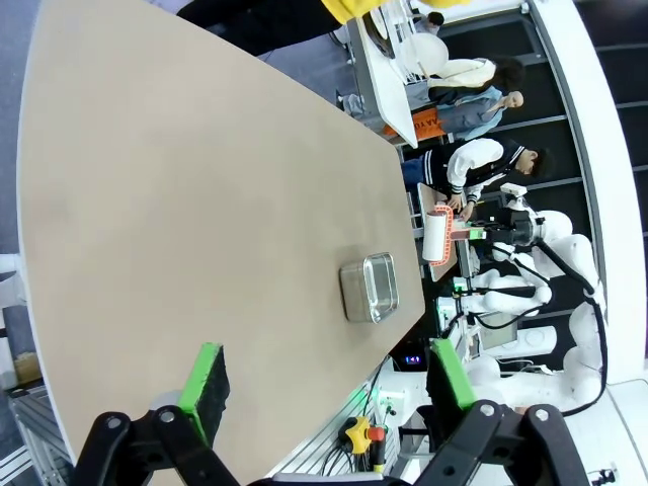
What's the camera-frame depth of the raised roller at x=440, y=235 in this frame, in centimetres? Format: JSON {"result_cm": 75.1}
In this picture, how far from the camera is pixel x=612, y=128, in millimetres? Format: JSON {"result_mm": 3522}
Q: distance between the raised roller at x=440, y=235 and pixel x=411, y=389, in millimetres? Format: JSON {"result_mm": 564}
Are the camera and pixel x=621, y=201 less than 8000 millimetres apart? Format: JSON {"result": true}
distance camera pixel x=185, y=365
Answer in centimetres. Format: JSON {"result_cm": 33.6}
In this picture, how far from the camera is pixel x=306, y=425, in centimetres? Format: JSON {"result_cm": 49.9}
